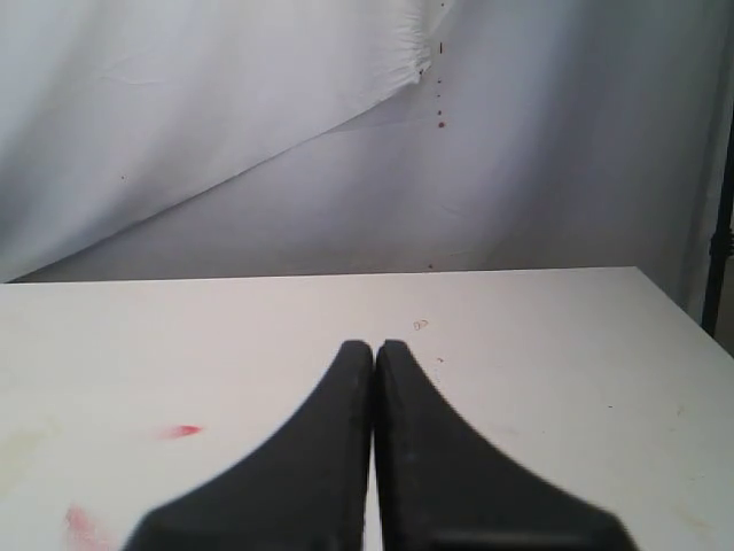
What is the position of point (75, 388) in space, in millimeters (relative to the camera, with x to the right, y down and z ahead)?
(-264, 124, 519)

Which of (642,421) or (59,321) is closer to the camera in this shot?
(642,421)

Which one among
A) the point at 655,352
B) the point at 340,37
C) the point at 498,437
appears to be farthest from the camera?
the point at 340,37

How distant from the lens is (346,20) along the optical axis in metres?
0.797

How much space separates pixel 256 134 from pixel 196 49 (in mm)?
142

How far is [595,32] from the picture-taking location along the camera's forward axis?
810mm

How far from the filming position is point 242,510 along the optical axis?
0.201ft

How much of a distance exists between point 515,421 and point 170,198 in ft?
2.175

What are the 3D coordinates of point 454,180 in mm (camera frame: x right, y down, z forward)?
(143, -115, 906)

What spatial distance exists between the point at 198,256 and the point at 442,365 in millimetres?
567

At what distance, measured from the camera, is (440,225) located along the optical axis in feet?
3.082

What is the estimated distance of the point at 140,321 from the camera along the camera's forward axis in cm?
63.4

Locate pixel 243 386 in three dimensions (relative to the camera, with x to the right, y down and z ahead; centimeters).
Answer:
(-11.0, 12.0, 51.0)

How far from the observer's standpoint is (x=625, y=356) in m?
0.530

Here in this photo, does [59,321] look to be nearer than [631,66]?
Yes

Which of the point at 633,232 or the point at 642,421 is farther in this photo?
the point at 633,232

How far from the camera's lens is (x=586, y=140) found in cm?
87.2

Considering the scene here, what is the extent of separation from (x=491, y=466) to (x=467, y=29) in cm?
83.1

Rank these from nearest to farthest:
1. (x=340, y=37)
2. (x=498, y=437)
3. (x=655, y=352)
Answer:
(x=498, y=437) → (x=655, y=352) → (x=340, y=37)

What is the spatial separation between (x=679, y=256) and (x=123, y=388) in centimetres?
86.3

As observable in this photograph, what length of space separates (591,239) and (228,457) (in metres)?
0.719

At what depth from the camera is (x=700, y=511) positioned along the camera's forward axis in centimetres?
36.4

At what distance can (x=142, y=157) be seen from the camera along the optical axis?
858 mm
